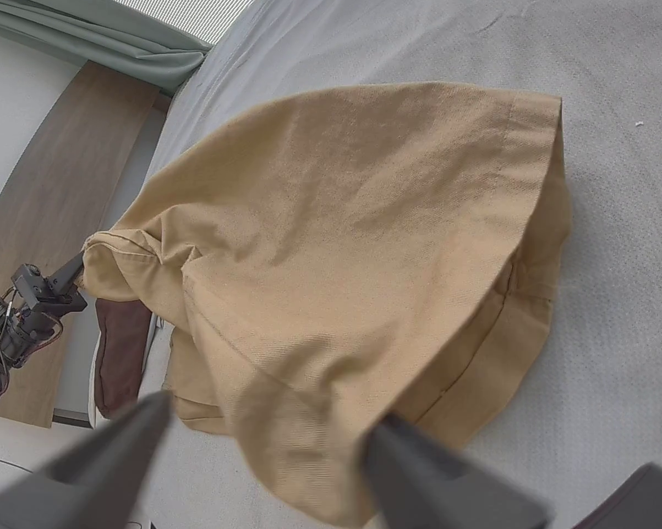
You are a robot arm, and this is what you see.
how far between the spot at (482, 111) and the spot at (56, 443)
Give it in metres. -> 1.146
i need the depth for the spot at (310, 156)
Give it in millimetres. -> 167
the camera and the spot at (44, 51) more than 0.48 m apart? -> Yes.
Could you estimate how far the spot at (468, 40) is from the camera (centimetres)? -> 16.8
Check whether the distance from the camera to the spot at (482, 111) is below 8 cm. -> No.
